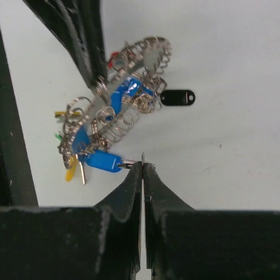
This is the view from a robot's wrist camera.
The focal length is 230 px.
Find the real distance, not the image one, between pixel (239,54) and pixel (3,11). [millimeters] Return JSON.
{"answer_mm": 314}
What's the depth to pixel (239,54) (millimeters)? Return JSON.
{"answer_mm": 323}
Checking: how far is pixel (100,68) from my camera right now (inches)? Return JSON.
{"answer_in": 5.6}
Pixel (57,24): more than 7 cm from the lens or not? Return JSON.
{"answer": true}
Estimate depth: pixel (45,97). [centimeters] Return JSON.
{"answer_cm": 28.4}
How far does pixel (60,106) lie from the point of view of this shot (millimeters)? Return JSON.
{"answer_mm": 286}
